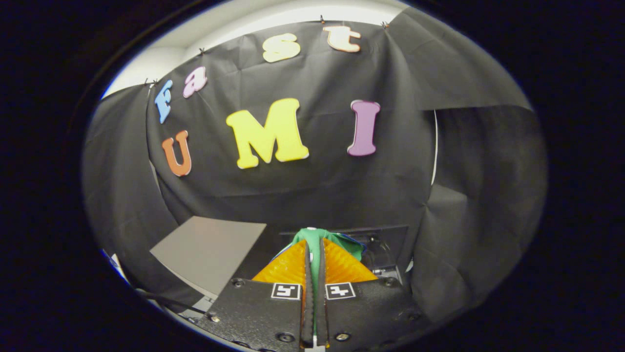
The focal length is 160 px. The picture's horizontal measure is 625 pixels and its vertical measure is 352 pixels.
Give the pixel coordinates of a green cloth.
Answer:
[316,240]

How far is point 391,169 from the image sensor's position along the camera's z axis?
0.66 metres

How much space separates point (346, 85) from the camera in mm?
535

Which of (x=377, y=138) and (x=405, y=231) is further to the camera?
(x=377, y=138)

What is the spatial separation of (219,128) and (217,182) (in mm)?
328

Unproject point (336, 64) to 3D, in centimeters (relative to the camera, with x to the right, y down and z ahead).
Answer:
(8.1, -55.5, 49.3)

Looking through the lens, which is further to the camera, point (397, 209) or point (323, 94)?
point (397, 209)

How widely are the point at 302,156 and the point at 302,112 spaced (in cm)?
21.2

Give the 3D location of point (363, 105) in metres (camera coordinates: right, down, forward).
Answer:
(0.188, -0.338, 0.563)

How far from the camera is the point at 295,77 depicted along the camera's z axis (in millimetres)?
525

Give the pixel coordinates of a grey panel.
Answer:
[207,250]

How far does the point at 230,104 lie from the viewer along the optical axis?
1.874 ft

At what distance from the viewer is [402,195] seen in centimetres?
68.2

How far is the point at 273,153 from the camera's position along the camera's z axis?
0.65m

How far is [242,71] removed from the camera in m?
0.51

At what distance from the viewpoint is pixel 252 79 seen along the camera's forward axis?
0.53 metres

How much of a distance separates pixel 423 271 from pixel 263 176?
1.02 m

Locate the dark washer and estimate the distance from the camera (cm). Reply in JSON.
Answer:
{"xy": [386, 244], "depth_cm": 36.0}

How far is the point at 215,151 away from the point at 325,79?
64.4 cm

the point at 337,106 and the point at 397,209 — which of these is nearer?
the point at 337,106
